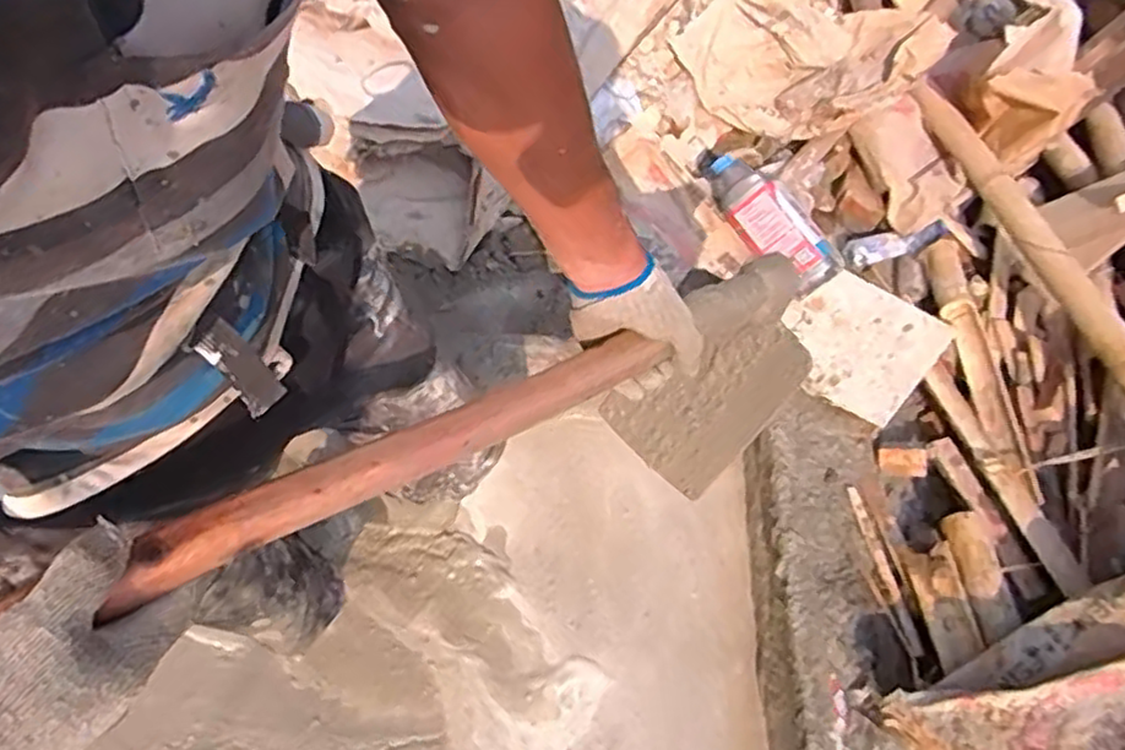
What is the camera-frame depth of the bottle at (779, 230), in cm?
145.3
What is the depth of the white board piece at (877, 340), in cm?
147.1
